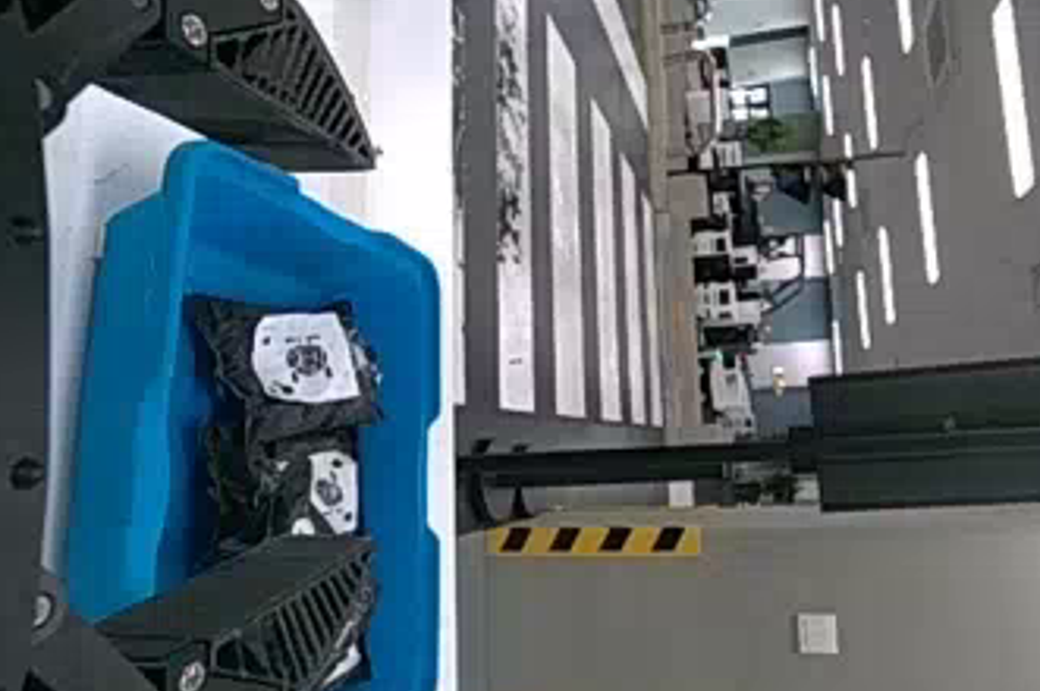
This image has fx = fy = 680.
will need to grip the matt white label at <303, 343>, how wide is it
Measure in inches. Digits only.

2.3

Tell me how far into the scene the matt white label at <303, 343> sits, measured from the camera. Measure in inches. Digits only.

16.4

